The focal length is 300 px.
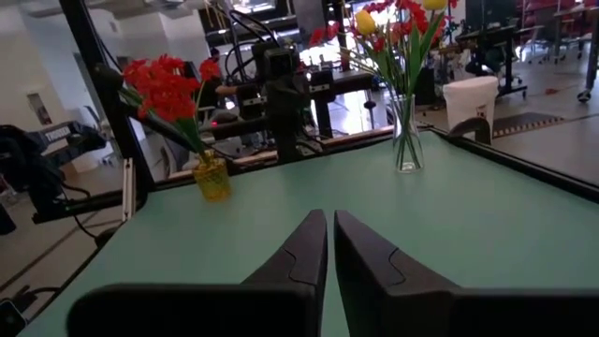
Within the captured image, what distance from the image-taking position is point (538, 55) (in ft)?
14.974

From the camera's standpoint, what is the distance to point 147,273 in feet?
1.409

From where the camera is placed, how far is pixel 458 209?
431 mm

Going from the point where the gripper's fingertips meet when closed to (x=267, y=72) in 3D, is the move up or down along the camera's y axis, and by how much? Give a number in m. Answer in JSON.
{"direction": "up", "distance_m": 0.207}

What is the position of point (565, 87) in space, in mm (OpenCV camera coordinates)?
(3545, -1116, 4038)

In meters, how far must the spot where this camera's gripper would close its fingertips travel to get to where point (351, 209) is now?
0.391

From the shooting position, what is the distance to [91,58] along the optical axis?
0.628 m

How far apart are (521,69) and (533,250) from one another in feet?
20.064

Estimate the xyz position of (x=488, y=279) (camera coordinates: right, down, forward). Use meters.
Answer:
(0.187, 0.109, 0.302)

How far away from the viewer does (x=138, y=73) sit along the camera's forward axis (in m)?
0.471

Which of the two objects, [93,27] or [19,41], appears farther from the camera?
[19,41]

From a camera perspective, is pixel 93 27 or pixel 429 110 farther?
pixel 429 110

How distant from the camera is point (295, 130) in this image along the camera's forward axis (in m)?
0.739

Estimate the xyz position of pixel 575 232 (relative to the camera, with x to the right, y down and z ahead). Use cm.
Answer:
(30.9, 7.0, 34.0)

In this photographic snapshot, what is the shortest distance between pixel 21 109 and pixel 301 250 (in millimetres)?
6302

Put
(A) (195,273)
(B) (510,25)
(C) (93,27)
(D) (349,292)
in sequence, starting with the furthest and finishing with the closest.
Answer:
(B) (510,25) > (C) (93,27) > (A) (195,273) > (D) (349,292)

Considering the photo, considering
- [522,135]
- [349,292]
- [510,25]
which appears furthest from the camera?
[510,25]

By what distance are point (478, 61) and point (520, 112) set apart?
48.41 inches

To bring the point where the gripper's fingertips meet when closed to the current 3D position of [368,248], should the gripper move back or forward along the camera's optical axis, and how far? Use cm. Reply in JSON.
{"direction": "back", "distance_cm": 3.6}

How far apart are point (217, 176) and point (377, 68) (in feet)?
1.262

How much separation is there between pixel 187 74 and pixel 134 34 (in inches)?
206.72

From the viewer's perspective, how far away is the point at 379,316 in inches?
2.30

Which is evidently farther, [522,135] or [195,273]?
[522,135]

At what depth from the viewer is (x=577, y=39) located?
4.269 m

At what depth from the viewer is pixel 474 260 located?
32.9cm

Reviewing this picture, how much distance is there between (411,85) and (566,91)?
188.19 inches

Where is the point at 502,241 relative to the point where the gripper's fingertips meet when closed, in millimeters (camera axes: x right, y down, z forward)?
(222, 64, 240)
